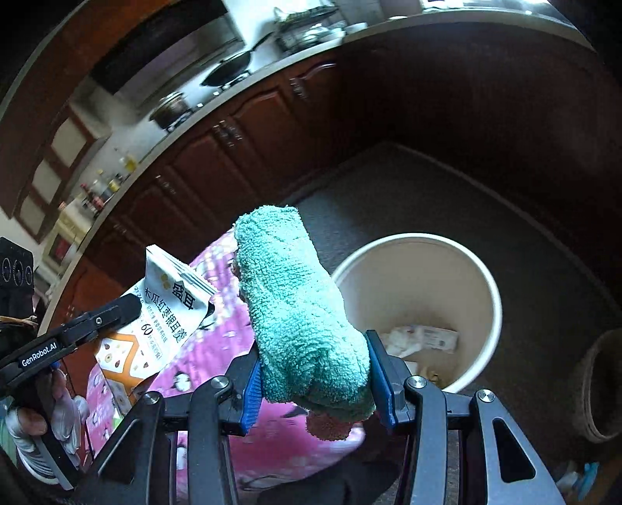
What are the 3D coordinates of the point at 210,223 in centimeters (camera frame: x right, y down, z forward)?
(-60.1, -31.1, 130.9)

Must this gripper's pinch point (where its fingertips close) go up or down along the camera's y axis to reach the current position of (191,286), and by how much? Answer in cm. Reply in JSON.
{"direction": "up", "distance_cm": 3.0}

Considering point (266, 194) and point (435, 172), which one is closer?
point (435, 172)

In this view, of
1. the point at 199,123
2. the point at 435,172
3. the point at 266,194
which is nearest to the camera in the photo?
the point at 199,123

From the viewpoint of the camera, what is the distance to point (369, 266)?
418 mm

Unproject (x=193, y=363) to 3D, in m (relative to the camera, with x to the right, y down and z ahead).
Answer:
(-0.181, 0.132, 0.316)

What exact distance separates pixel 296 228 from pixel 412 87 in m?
1.115

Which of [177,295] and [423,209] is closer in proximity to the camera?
[177,295]

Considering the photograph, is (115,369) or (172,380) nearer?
(115,369)

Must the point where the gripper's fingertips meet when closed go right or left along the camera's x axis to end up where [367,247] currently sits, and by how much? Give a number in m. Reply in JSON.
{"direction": "right", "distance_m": 0.091}

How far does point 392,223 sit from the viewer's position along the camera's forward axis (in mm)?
1028

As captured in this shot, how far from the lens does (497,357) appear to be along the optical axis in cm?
52.6

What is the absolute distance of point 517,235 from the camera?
0.672 m

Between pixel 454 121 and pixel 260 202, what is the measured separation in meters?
1.114

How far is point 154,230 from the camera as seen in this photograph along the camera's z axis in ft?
3.865

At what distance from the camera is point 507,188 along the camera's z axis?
681 mm

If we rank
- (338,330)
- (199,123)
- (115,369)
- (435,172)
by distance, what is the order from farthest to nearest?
(435,172)
(199,123)
(115,369)
(338,330)

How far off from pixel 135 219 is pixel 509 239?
1.831m

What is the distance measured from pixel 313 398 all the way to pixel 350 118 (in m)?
1.461

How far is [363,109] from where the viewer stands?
114.4 centimetres

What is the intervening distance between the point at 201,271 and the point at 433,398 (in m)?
0.467

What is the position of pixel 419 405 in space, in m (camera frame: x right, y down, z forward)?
(0.035, 0.043, 0.065)

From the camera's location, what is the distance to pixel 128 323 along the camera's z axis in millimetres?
144

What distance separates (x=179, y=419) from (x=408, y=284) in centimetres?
45.9

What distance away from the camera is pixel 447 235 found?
849mm

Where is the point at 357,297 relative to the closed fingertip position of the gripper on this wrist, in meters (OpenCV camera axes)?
(0.084, 0.005, 0.322)

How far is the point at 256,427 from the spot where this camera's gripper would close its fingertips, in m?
0.109
